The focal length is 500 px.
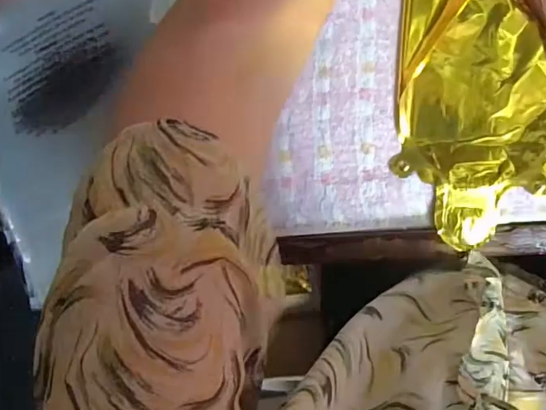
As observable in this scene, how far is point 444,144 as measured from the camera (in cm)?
31.4

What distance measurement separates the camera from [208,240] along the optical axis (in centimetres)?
18.5

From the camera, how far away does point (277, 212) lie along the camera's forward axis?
0.36 metres

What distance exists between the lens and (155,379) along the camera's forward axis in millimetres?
159

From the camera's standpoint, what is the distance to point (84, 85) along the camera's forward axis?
1.203 ft

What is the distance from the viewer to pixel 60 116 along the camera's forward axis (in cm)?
37.7

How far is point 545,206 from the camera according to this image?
302 mm

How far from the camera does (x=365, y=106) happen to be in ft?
1.08

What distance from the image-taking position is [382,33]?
32.0 centimetres
